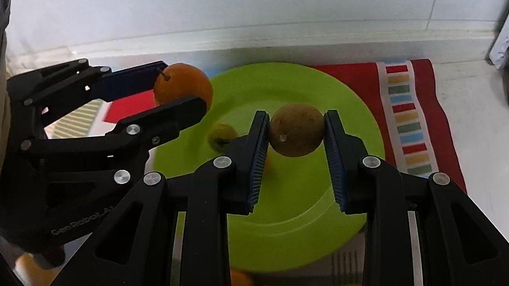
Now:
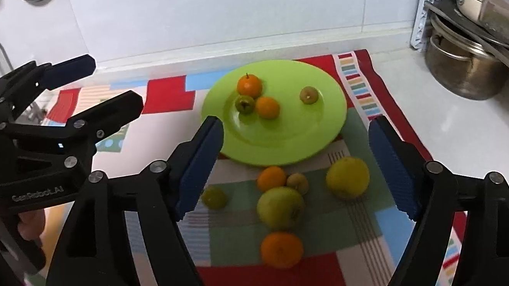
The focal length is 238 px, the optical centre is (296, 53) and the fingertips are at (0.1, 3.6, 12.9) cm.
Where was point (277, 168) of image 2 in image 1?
[242, 274]
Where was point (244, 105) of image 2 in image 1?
[221, 144]
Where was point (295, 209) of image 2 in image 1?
out of view
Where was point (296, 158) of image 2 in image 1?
[280, 267]
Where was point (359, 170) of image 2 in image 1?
out of view
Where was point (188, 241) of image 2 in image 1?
out of view
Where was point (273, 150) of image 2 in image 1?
[246, 239]
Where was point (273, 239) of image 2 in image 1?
out of view
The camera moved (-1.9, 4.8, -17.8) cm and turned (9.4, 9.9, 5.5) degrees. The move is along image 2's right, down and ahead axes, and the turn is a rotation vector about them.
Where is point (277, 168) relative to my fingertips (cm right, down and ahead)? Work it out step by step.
In image 1: (242, 274)
Lens distortion: too large to triangulate
Depth ≈ 25.4 cm
Right of the camera ≈ -2.2 cm
Down from the camera ≈ 13.4 cm
From the fingertips = (right, down, depth) - fingertips = (-2.2, 13.4, 25.4) - (0.1, 3.6, 12.9) = (-2.3, 9.8, 12.5) cm
Between the fingers? no
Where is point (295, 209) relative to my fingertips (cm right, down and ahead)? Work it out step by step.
In image 1: out of view, so can't triangulate
Depth ≈ 20.0 cm
Right of the camera ≈ 0.0 cm
Down from the camera ≈ 15.5 cm
From the fingertips = (right, down, depth) - fingertips = (0.0, 15.5, 20.0) - (0.1, 3.6, 12.9) = (-0.1, 11.9, 7.1) cm
Between the fingers? no
